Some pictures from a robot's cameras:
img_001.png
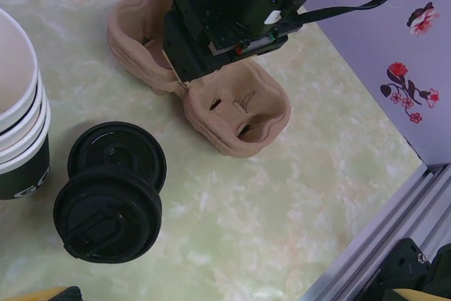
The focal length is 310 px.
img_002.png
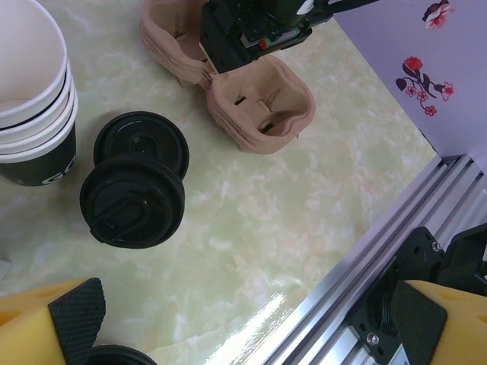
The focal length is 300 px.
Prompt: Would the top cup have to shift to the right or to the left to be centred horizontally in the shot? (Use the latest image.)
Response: right

